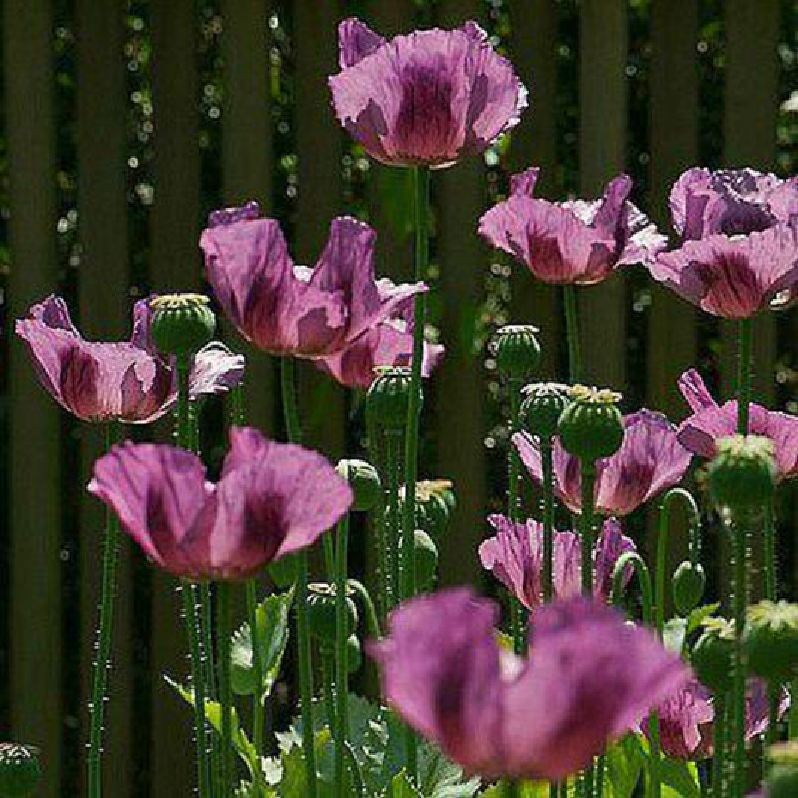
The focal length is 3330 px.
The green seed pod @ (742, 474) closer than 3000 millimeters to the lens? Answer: yes
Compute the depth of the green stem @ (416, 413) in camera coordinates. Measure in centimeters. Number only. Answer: 156.7
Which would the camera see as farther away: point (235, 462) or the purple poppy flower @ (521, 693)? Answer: point (235, 462)
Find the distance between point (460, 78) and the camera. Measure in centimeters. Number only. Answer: 160.9
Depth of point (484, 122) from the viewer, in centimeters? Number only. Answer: 163.0
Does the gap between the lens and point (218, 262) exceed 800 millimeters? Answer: yes
